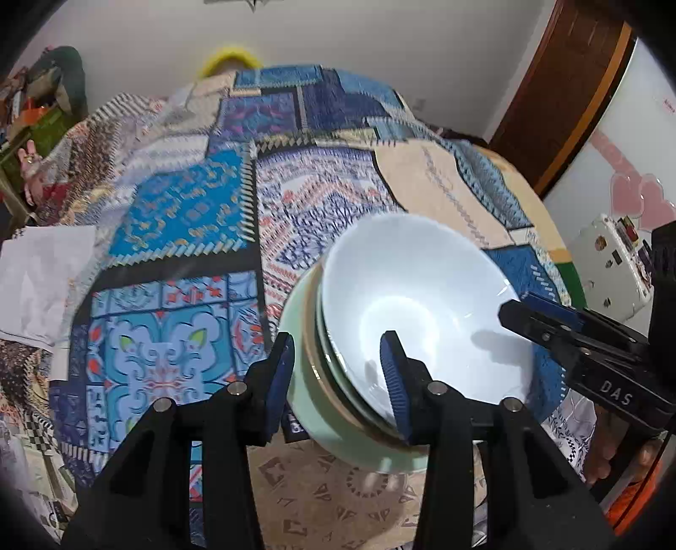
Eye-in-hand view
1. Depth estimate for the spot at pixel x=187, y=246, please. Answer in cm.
roughly 23.2 centimeters
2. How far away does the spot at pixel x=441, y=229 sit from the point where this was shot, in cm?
roughly 17.1 centimeters
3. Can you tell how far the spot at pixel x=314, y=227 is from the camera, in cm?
roughly 25.8 centimeters
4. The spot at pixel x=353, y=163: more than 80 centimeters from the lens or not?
no
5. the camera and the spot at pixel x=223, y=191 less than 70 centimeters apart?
yes
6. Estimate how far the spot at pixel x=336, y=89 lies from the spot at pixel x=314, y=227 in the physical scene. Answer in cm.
roughly 55.3 centimeters
